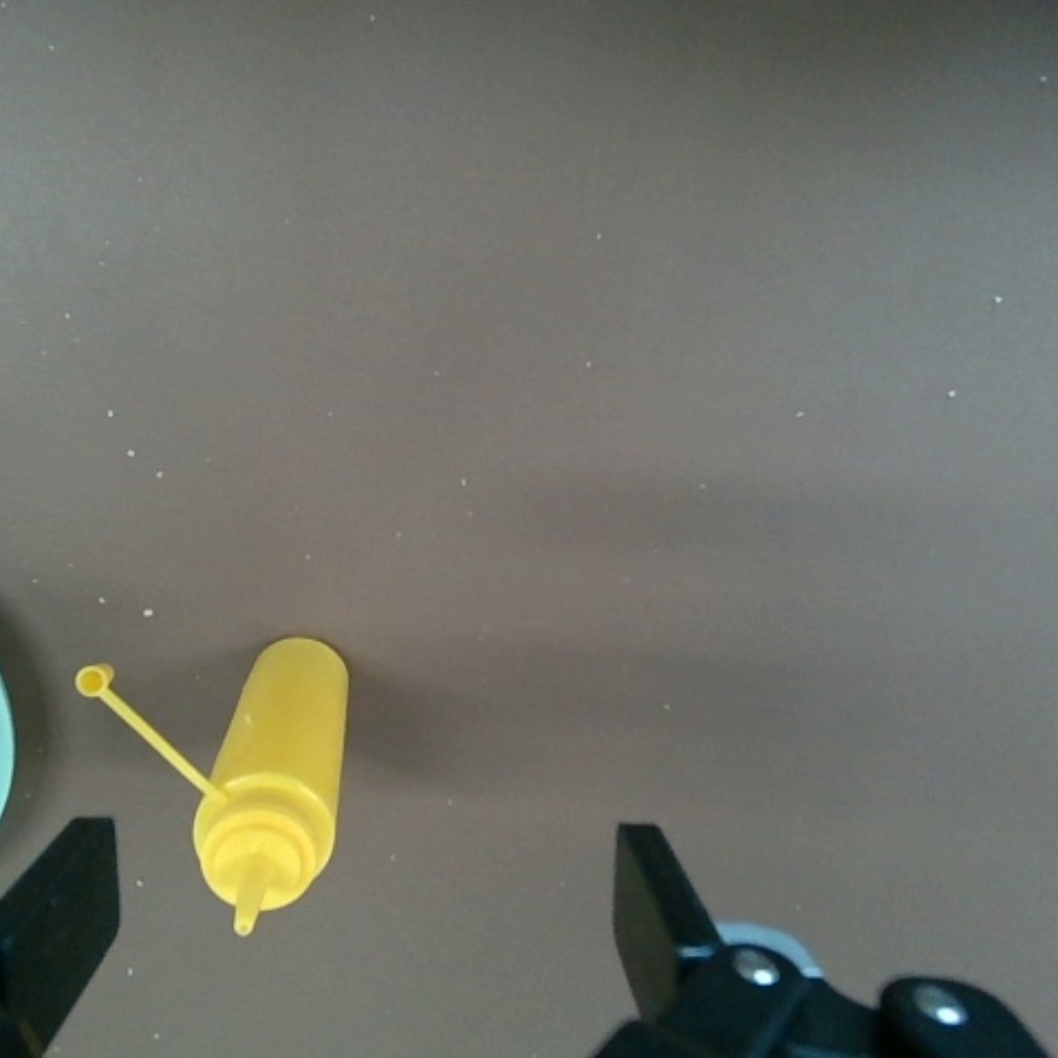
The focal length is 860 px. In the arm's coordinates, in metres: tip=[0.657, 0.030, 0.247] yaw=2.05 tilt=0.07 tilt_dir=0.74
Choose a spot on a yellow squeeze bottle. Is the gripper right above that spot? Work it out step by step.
Yellow squeeze bottle: pixel (265, 821)
Spot straight below the gripper: (393, 563)
Error right in the picture ≈ -0.041 m
Error up in the picture ≈ -0.052 m
Picture right, in the arm's axes = (cos(yaw), sin(yaw)) = (cos(2.05), sin(2.05)) = (-0.461, 0.887)
Picture up, in the arm's axes = (-sin(yaw), cos(yaw)) = (-0.887, -0.461)
Move = error right × picture right + error up × picture up = -0.041 × (-0.461, 0.887) + (-0.052) × (-0.887, -0.461) = (0.065, -0.012) m
Target = tip + move = (0.657, 0.030) + (0.065, -0.012) = (0.722, 0.018) m
Length of the move = √(0.065² + (-0.012)²) = 0.066 m
Lined up (within 0.02 m)? 0.066 ≥ 0.02, so no
